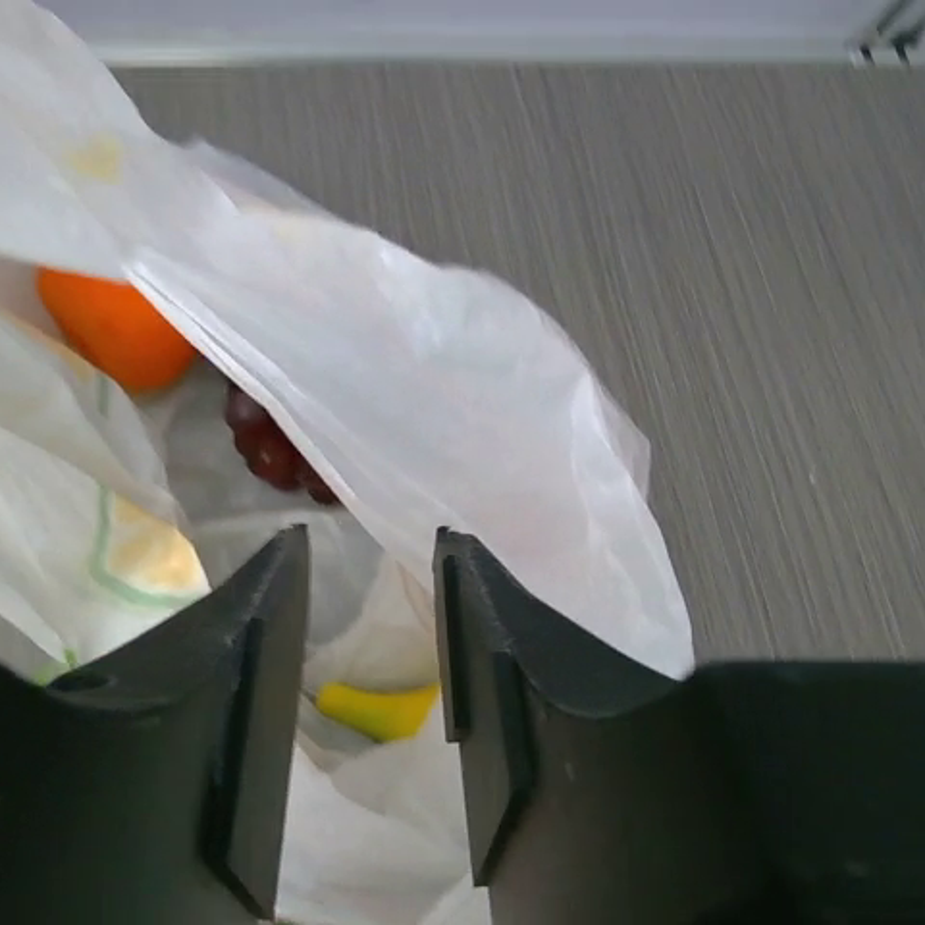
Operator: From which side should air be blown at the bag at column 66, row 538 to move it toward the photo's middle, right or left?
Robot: left
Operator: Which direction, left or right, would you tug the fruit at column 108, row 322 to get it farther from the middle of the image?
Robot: left
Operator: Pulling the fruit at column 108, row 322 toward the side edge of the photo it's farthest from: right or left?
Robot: right
